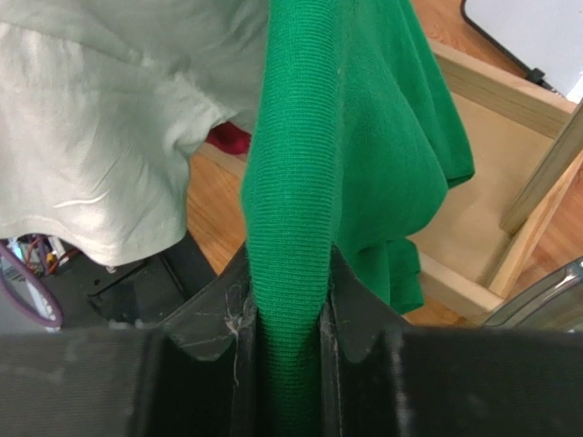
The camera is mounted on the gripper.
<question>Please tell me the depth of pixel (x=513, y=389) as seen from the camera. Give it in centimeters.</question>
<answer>3.2 cm</answer>
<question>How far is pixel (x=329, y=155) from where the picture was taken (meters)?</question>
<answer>0.095 m</answer>
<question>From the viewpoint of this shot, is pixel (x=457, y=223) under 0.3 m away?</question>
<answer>no</answer>
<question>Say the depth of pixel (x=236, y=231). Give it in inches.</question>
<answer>20.8 in</answer>
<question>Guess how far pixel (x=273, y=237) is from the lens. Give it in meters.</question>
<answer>0.091 m</answer>
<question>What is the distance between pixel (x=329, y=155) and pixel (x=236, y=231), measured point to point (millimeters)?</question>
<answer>439 mm</answer>
